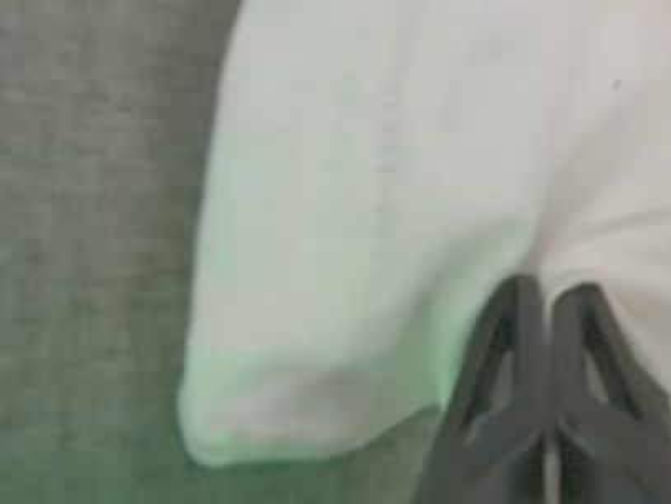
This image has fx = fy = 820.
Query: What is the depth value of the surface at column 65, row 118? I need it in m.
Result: 0.095 m
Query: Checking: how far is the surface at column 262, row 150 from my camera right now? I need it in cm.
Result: 9.8 cm
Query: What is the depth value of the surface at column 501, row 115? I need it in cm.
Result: 10.9 cm
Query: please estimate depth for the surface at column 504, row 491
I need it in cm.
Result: 7.0 cm
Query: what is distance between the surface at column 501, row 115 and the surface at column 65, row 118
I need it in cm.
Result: 5.2 cm
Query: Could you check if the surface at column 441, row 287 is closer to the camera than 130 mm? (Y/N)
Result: Y
